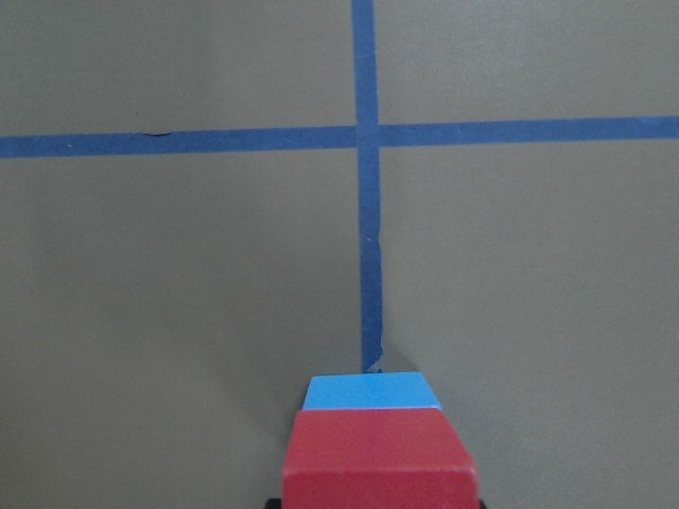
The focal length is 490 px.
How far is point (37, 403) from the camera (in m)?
0.229
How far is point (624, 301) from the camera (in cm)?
22.2
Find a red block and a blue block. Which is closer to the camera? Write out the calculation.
Red block: pixel (350, 458), depth ≈ 13.3 cm
Blue block: pixel (373, 391), depth ≈ 19.1 cm
Compare the depths: 13.3 < 19.1
Answer: red block
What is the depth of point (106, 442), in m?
0.229
